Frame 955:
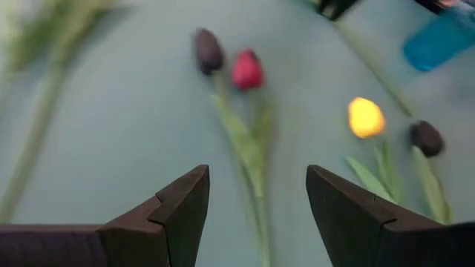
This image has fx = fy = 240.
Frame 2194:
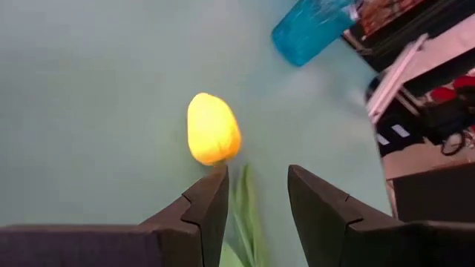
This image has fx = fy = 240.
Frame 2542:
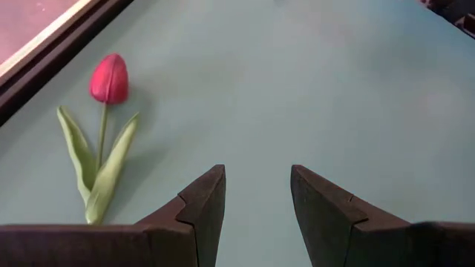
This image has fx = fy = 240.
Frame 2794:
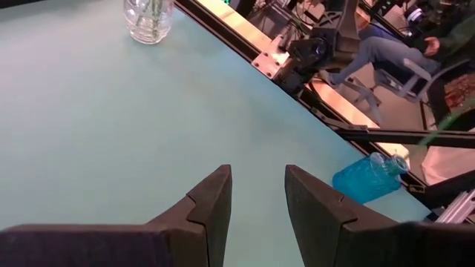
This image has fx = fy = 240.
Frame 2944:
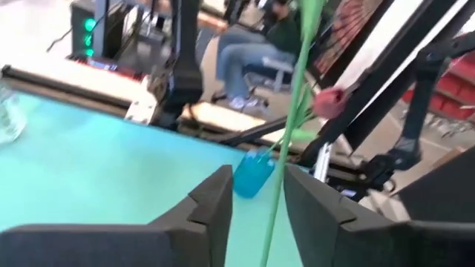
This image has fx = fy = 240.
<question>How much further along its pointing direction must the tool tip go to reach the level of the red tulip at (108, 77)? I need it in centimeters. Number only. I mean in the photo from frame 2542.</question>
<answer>11.8</answer>
